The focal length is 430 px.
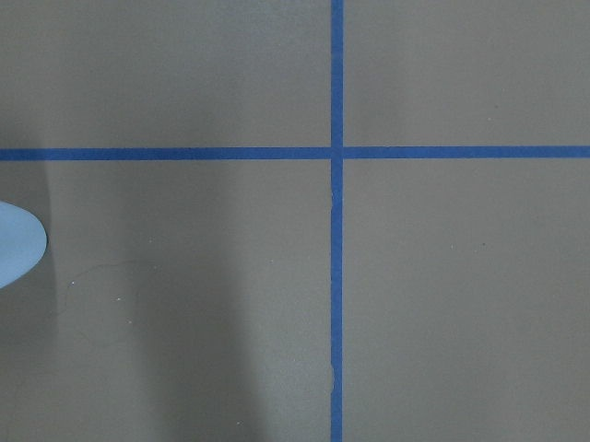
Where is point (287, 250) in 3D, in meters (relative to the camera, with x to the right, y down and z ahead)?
(-0.007, 0.026, 0.360)

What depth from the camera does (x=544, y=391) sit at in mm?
375

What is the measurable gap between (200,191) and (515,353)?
307mm

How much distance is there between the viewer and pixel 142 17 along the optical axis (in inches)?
13.47

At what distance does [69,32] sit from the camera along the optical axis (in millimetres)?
342

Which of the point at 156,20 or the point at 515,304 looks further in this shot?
the point at 515,304

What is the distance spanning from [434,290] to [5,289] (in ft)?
1.194

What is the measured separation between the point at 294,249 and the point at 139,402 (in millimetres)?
190

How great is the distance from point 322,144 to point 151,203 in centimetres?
15.0

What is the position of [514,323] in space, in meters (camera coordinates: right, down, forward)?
(0.191, 0.091, 0.370)

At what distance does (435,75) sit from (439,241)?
0.453 ft

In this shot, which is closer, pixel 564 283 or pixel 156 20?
pixel 156 20

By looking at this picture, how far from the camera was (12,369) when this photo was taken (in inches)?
14.28

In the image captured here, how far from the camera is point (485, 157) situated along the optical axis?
0.357 m

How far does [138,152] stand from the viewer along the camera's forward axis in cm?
35.1

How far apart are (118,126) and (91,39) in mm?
73

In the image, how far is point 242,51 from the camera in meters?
0.346

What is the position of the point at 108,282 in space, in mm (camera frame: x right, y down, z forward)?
(-158, 53, 359)

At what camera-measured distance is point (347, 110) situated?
0.352m

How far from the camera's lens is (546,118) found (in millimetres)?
355
